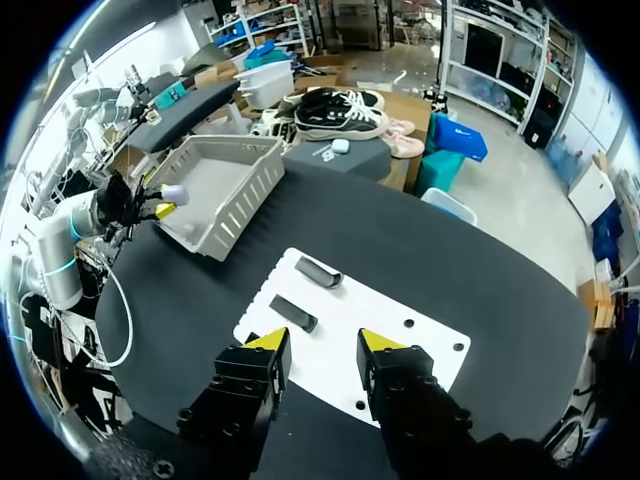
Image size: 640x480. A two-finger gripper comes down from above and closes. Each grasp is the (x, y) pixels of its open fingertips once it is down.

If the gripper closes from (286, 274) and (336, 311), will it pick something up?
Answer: No

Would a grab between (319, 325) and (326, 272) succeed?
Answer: No

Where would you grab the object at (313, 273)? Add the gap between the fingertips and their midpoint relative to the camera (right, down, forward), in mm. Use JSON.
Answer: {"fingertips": [[312, 290], [328, 264]], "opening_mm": 42, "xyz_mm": [-5, 35, 281]}

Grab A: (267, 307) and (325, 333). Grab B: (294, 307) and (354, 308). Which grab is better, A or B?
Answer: A

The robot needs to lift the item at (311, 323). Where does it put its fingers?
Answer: [[288, 329], [305, 302]]

